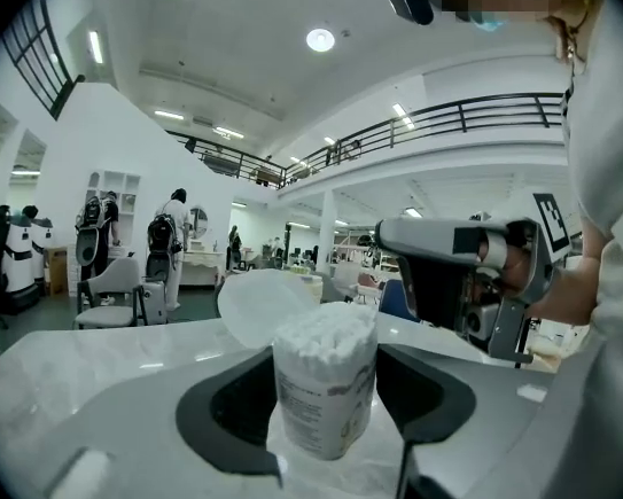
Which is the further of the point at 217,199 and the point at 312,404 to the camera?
the point at 217,199

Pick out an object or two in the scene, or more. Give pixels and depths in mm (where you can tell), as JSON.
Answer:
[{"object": "lid", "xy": [255, 303]}, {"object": "container", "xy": [325, 375], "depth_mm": 100}]

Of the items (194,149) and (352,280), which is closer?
(352,280)

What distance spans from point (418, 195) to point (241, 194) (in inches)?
183.78

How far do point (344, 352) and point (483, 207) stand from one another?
16.550ft

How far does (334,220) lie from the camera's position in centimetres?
373.9

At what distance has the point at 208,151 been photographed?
14.525 feet

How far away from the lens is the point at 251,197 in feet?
16.872

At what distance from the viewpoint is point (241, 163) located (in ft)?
15.880

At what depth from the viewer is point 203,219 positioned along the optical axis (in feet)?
9.700

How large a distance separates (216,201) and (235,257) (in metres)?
2.397

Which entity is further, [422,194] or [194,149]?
[194,149]

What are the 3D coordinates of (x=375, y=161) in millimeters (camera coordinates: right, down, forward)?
(1116, -1595, 2808)

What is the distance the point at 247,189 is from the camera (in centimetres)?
501.6

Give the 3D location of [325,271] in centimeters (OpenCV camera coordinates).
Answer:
(28.8, 45.8, 361.2)

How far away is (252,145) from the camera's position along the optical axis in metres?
7.448

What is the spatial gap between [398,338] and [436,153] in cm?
285.5

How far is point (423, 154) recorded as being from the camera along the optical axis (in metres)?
2.215
